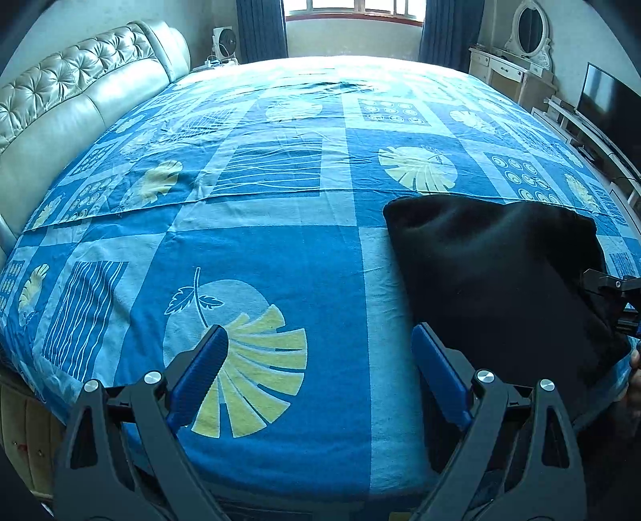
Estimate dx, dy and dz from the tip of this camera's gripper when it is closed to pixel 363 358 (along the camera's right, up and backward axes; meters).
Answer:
(0.032, -0.037, -0.038)

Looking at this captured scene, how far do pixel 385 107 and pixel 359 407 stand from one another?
0.569m

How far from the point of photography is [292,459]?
0.123 metres

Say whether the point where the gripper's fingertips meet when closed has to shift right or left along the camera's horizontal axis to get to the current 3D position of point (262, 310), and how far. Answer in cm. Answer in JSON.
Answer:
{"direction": "left", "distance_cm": 4.6}

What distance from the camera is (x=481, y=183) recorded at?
295mm

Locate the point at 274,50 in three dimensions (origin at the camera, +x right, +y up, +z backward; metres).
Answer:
(-0.496, 2.293, -1.960)

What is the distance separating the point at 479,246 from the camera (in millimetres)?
180

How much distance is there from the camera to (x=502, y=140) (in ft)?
1.311

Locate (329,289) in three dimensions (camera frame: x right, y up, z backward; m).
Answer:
(0.008, -0.025, -0.204)

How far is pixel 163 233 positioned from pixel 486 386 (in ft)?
1.072

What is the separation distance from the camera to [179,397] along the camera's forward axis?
64mm

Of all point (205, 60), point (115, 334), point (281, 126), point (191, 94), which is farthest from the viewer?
point (205, 60)

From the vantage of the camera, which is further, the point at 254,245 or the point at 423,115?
the point at 423,115

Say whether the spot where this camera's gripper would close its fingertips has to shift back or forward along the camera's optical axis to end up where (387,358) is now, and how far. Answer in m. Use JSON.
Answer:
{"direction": "forward", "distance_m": 0.036}

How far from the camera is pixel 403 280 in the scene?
20.2 centimetres

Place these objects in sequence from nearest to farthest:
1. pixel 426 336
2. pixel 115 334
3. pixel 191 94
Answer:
pixel 426 336, pixel 115 334, pixel 191 94

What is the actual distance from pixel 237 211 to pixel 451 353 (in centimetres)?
25.2

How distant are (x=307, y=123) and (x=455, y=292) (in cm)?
39.3

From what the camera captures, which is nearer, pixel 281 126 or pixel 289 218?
pixel 289 218

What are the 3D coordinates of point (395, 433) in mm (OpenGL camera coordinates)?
(52, -119, -133)

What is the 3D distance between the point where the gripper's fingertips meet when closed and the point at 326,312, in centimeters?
6.2

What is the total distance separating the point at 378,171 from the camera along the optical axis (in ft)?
0.992

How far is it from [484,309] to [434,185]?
0.194 m

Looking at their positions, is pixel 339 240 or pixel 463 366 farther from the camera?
pixel 339 240

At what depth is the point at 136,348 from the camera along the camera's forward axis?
17.0 cm

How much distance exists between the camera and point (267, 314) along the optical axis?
192 mm

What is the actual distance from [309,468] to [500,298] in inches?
7.13
